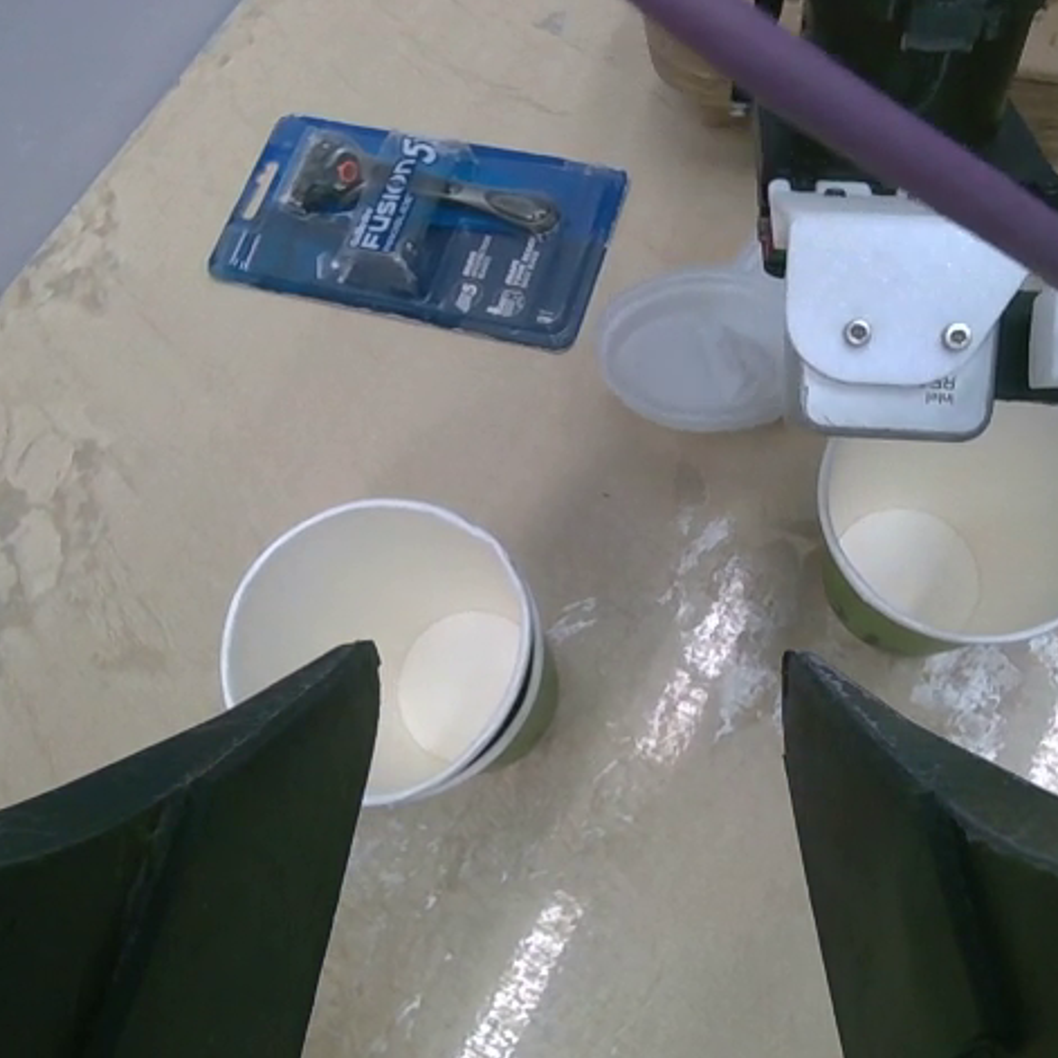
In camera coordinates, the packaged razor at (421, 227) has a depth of 41 centimetres.
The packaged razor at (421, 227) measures 9 centimetres across.
